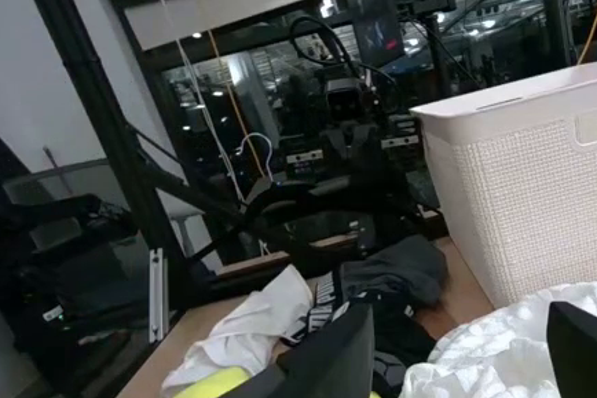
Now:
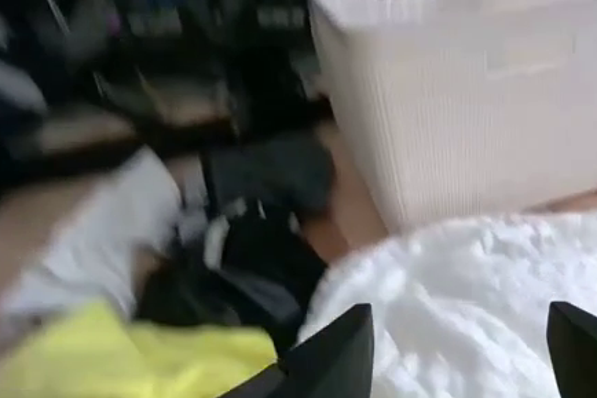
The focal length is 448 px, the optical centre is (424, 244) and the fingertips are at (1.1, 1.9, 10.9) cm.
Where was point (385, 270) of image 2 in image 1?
[494, 332]
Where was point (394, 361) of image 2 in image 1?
[500, 391]
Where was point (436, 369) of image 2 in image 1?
[545, 392]
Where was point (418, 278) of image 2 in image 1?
[528, 337]
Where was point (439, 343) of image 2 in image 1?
[547, 372]
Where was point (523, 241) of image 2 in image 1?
out of view
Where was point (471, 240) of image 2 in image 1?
[581, 297]
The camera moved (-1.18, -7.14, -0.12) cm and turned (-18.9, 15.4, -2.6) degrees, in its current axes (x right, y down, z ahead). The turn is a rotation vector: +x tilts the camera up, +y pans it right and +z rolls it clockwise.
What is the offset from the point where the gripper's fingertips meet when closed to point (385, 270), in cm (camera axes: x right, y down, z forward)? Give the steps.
Match in image 1: (494, 332)
Lens distortion: small
Without the rotation = (494, 332) rotated by (18.9, -15.4, 2.6) degrees = (371, 182)
Disparity in y = 182 − 270 = -88 px
Pixels from centre = 182 − 244 = -62 px
Depth = (focal length × move down − pixels from centre × move ahead) ÷ disparity = (448 × (-7.14) − (-62) × (-0.12)) ÷ (-88) = (-3198.72 − 7.44) ÷ (-88) = -3206.16 ÷ (-88) = 36.4 cm
Right of the camera = (x − centre x) × depth ÷ focal length = (385 − 424) × 36.4 ÷ 448 = -3.2 cm
Down from the camera = (y − centre y) × depth ÷ focal length = (270 − 244) × 36.4 ÷ 448 = 2.1 cm
Offset = (right, down, depth) − fingertips = (-3.2, 2.1, 36.4) − (1.1, 1.9, 10.9) = (-4.3, 0.2, 25.5) cm
Between the fingers? no
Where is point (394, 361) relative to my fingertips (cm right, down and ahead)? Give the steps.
Match in image 1: (500, 391)
Lens distortion: small
Without the rotation = (500, 391) rotated by (18.9, -15.4, 2.6) degrees = (374, 237)
Disparity in y = 237 − 361 = -124 px
Pixels from centre = 237 − 244 = -7 px
Depth = (focal length × move down − pixels from centre × move ahead) ÷ disparity = (448 × (-7.14) − (-7) × (-0.12)) ÷ (-124) = (-3198.72 − 0.84) ÷ (-124) = -3199.56 ÷ (-124) = 25.8 cm
Right of the camera = (x − centre x) × depth ÷ focal length = (394 − 424) × 25.8 ÷ 448 = -1.7 cm
Down from the camera = (y − centre y) × depth ÷ focal length = (361 − 244) × 25.8 ÷ 448 = 6.7 cm
Offset = (right, down, depth) − fingertips = (-1.7, 6.7, 25.8) − (1.1, 1.9, 10.9) = (-2.8, 4.8, 14.9) cm
Between the fingers? no
